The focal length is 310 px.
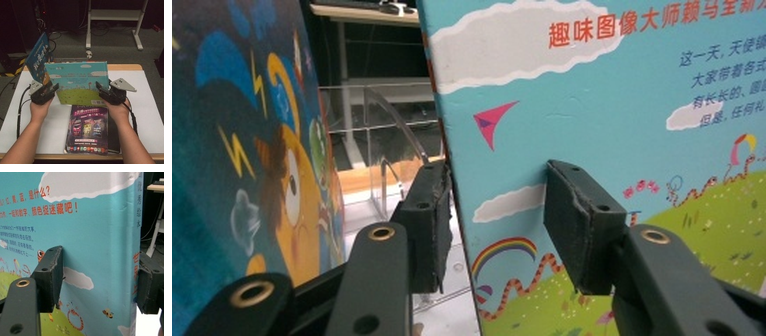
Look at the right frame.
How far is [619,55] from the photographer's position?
9.3 cm

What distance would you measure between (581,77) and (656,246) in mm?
51

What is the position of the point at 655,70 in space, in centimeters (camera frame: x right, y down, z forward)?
(6.1, -3.2, 9.9)

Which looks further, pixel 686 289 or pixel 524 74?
pixel 524 74

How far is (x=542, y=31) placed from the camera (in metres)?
0.09

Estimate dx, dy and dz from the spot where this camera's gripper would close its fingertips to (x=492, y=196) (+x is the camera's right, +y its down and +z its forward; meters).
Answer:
(-0.003, 0.001, -0.024)

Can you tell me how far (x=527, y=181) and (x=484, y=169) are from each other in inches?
0.56

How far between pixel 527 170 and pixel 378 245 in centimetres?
4.7

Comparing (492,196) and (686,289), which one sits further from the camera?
(492,196)

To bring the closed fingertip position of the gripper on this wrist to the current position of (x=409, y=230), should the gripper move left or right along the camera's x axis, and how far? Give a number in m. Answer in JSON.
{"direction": "left", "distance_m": 0.024}

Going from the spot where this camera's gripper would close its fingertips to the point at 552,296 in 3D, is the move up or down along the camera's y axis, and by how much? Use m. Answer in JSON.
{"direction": "down", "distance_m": 0.041}

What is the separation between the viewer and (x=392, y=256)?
6.1 centimetres

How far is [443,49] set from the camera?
0.248 ft

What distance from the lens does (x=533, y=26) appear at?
8.4cm

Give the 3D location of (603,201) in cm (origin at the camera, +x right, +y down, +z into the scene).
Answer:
(3.1, 0.8, 7.1)

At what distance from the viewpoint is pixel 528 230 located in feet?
0.32

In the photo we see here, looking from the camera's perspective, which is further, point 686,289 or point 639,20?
point 639,20

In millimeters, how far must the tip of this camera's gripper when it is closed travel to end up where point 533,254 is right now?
27

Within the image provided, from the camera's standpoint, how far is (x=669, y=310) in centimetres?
4.7

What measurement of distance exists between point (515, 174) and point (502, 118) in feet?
0.06

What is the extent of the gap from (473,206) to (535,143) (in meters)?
0.03

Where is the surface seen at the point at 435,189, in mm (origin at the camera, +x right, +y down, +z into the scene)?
(-9, 6, 85)

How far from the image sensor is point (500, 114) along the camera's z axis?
0.08m

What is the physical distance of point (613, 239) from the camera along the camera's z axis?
0.07 meters

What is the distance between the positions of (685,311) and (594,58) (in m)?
0.07
